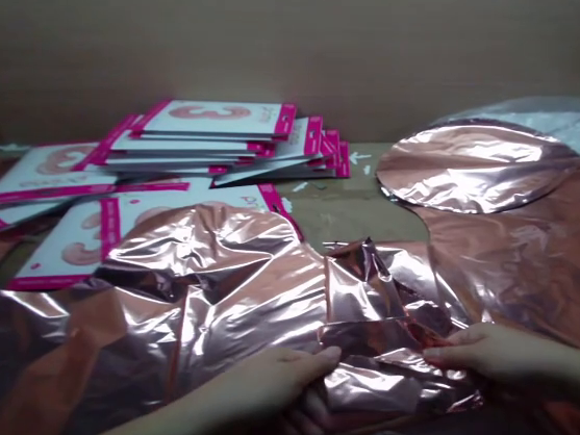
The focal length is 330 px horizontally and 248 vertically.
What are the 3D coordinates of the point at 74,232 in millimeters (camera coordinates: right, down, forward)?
(-240, 27, 468)

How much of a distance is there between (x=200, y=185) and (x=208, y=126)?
0.103 metres

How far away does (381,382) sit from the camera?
237 millimetres

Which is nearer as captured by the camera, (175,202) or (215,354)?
(215,354)

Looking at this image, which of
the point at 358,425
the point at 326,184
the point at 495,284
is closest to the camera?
the point at 358,425

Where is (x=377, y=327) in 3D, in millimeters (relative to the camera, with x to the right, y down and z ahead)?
(77, 132, 283)

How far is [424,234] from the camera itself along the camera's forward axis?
395 mm

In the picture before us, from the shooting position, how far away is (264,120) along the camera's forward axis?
513 mm

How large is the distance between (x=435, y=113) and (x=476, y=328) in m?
0.502

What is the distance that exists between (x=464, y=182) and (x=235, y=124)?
1.093 ft

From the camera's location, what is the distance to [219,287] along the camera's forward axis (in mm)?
365

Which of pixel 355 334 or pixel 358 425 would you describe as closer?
pixel 358 425

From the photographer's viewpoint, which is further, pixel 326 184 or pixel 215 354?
pixel 326 184

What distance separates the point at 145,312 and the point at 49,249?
0.591 feet

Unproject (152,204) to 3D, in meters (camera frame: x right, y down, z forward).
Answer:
(-0.155, -0.018, 0.459)

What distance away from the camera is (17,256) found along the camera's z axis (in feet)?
1.517

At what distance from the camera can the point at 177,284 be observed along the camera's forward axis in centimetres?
36.6

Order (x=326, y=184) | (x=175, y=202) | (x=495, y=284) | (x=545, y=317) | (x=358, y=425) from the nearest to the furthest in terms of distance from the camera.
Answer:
(x=358, y=425) < (x=545, y=317) < (x=495, y=284) < (x=175, y=202) < (x=326, y=184)

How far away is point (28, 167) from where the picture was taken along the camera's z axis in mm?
564

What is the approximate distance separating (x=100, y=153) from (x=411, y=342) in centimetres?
48.9

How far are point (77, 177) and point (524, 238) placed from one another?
588 mm

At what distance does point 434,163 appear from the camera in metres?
0.504

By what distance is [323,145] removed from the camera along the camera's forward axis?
516 mm
